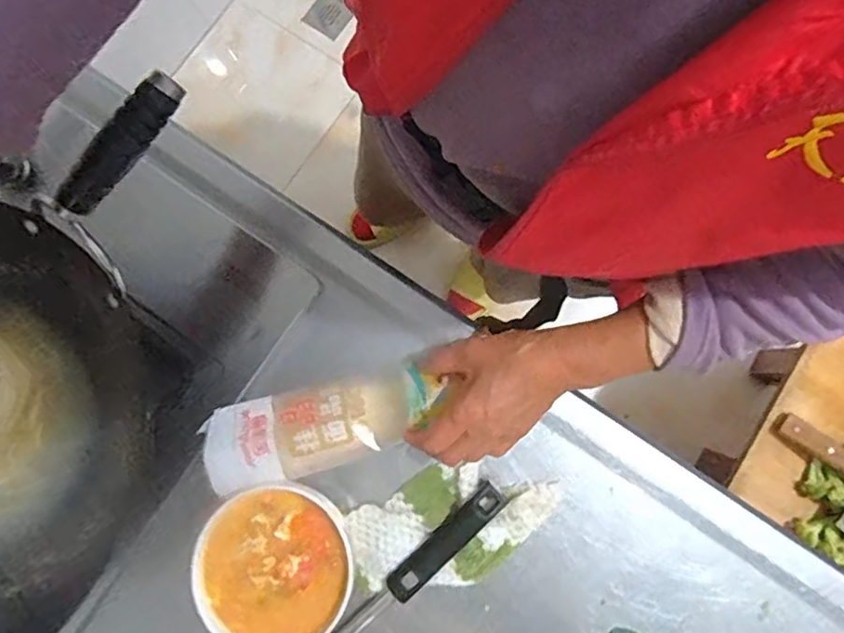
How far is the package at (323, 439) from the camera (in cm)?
52.2
